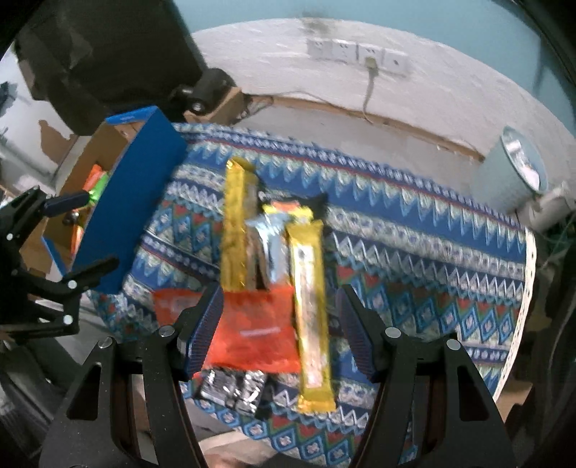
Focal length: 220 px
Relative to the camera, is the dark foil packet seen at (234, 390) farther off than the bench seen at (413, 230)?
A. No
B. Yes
A

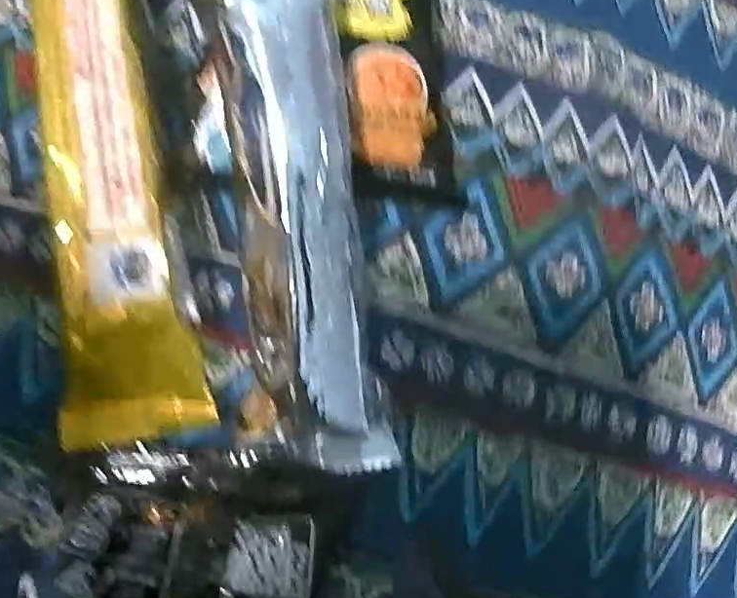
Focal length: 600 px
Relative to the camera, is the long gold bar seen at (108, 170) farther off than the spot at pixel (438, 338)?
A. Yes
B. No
B

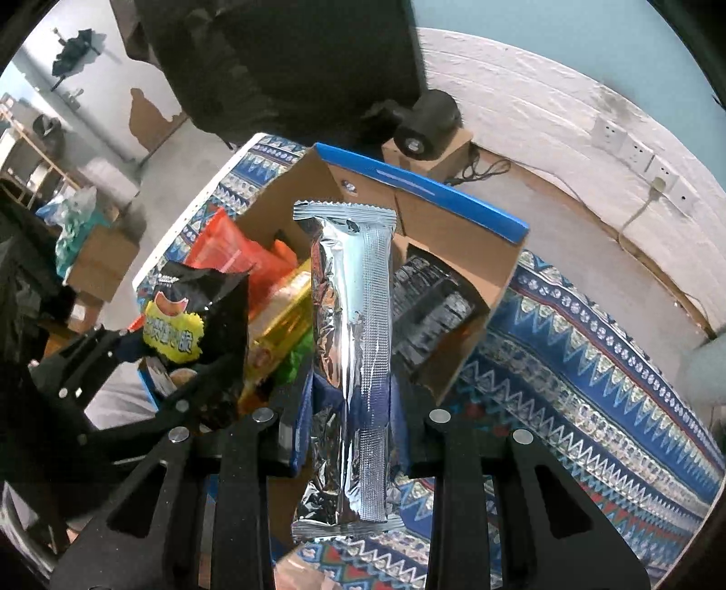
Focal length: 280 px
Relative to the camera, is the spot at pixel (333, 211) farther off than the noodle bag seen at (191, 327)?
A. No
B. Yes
A

